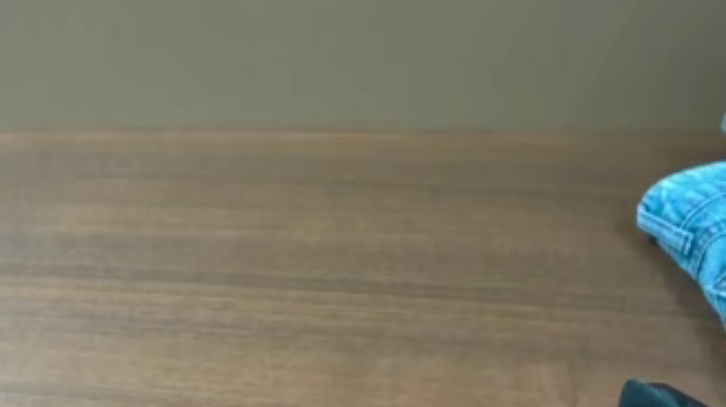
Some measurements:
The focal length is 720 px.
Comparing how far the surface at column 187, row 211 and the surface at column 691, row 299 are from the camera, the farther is the surface at column 187, row 211.
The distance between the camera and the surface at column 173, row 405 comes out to 14 in.
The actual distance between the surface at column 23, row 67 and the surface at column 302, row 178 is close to 11 in.
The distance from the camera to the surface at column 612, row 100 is 24 in.
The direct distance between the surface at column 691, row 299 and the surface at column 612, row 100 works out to 9 in.
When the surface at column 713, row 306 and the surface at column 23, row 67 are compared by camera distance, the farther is the surface at column 23, row 67.
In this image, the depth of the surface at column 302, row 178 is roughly 22 in.
